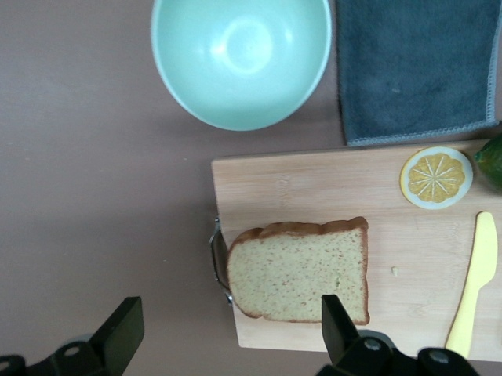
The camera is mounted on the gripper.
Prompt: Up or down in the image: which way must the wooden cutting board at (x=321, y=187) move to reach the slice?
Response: down

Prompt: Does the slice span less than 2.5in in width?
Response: nope

